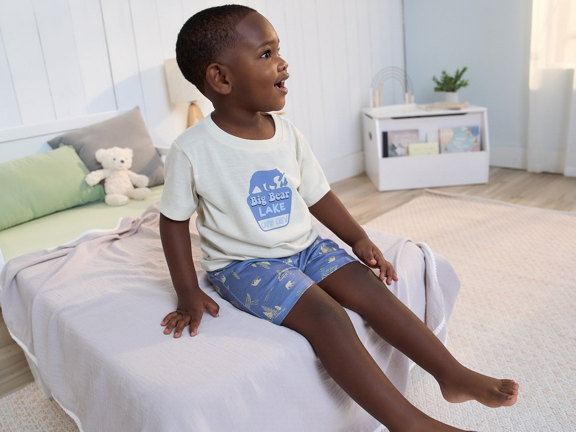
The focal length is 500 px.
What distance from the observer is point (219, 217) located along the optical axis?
1.03m

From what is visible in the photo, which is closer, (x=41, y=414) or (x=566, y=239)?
(x=41, y=414)

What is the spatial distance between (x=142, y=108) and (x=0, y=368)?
4.23 ft

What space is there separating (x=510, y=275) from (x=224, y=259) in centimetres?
117

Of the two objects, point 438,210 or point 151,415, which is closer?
point 151,415

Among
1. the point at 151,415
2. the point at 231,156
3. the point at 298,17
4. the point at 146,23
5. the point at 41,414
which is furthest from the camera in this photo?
the point at 298,17

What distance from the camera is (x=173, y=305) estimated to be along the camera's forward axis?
1064mm

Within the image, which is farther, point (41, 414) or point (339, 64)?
point (339, 64)

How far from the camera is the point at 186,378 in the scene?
2.65 feet

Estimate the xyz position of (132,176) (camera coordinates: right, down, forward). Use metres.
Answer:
(-0.62, -0.16, 1.96)

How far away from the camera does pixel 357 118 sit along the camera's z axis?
3.33 metres

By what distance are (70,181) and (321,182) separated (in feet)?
3.63

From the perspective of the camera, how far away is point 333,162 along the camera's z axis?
126 inches

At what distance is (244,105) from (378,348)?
0.59m

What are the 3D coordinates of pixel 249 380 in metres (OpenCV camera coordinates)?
(-0.06, 0.27, 0.83)

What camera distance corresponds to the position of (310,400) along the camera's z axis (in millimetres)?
908

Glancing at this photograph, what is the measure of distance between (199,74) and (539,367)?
1.10m

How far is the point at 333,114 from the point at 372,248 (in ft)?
7.18

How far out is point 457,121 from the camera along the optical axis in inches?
111

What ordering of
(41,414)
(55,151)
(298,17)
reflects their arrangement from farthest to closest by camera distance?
1. (298,17)
2. (55,151)
3. (41,414)

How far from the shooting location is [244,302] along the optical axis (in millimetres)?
1012

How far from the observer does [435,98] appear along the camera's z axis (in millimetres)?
3403

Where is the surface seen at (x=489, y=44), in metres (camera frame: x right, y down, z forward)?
(1.23, -1.05, 3.03)
